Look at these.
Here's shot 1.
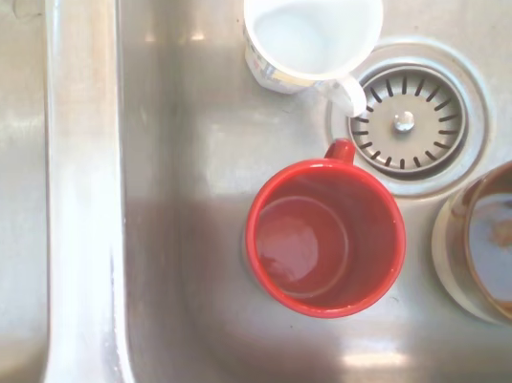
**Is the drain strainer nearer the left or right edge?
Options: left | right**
right

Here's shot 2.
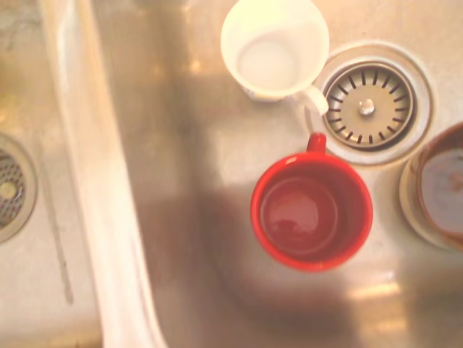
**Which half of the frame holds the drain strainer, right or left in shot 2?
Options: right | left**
left

